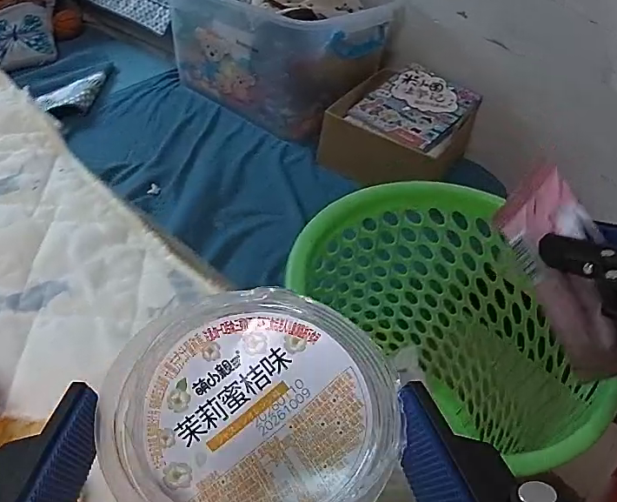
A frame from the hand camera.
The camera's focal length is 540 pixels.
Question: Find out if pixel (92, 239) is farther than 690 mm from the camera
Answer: No

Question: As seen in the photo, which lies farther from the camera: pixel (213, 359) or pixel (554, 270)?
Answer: Pixel (554, 270)

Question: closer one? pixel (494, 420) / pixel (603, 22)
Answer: Pixel (494, 420)

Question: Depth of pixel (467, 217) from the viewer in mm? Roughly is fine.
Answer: 472 mm

